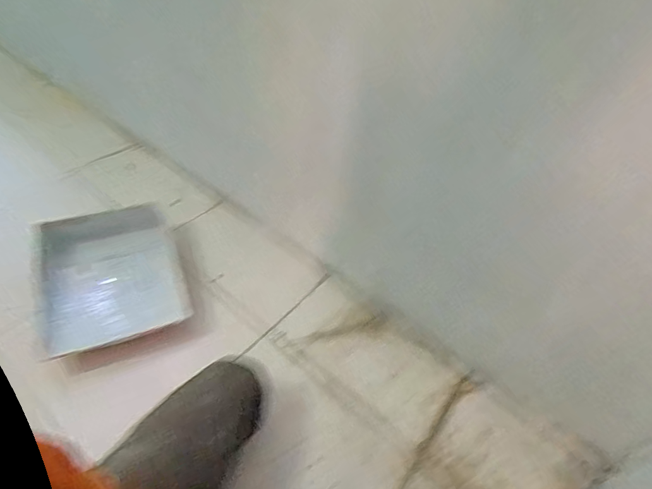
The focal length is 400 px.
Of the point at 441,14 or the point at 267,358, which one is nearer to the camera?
the point at 441,14

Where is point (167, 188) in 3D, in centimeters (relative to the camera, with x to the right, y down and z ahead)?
(-47.1, -16.6, 119.6)

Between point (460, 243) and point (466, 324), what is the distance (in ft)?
0.58

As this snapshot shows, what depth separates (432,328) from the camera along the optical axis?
0.90m

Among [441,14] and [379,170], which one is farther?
[379,170]

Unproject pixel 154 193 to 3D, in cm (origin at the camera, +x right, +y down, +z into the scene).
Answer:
(-50.1, -14.9, 117.8)

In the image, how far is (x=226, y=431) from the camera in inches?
25.62

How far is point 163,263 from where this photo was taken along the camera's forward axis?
1028mm

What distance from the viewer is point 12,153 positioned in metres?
1.15

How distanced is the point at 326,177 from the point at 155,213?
1.545 ft

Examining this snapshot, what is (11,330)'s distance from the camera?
2.755ft

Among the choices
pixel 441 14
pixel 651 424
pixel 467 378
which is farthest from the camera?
pixel 467 378

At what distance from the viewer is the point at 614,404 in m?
0.72

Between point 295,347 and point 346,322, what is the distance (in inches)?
5.24

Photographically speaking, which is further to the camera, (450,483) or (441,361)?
(441,361)

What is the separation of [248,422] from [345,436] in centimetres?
21.2

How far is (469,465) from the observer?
0.77 metres

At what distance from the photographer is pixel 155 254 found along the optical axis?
103.6 cm

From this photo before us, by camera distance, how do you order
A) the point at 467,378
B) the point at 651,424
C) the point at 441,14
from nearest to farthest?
the point at 441,14 → the point at 651,424 → the point at 467,378

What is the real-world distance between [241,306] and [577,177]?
727 mm

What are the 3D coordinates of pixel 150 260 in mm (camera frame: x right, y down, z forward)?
(-447, 41, 1025)

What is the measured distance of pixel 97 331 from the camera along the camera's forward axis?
887mm

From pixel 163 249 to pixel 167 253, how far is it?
18mm
